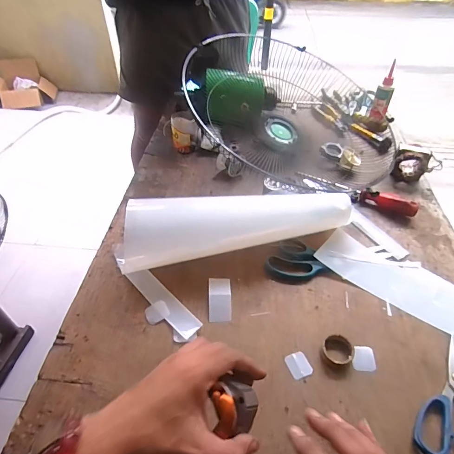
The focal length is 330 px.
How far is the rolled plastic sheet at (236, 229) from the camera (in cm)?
56.2
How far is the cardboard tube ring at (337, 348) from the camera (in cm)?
44.4
